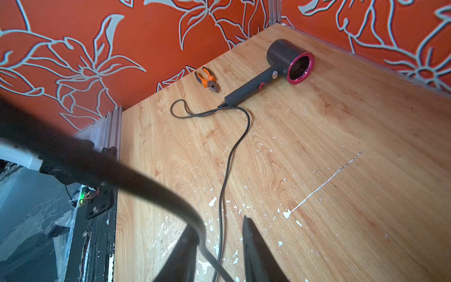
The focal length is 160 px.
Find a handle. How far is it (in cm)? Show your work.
Location: (263, 78)
Opposite edges: (226, 104), (279, 68)
Span in the image = sqrt((279 - 226)^2 + (104 - 68)^2) = 64 px
Physical span ≈ 16.4 cm
Distance = focal length * physical span / span in the image = 160 * 16.4 / 64 = 41.0 cm
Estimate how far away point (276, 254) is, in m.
0.248
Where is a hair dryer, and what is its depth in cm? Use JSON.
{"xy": [292, 62], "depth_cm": 37.9}
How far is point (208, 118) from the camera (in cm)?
46.1
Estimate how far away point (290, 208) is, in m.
0.275
